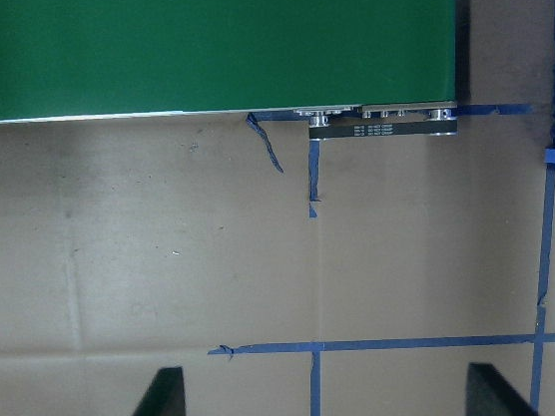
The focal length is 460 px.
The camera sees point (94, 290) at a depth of 477 millimeters.
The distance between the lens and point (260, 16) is 370 millimeters.
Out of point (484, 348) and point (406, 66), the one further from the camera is point (484, 348).
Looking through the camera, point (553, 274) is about 475 millimeters away.
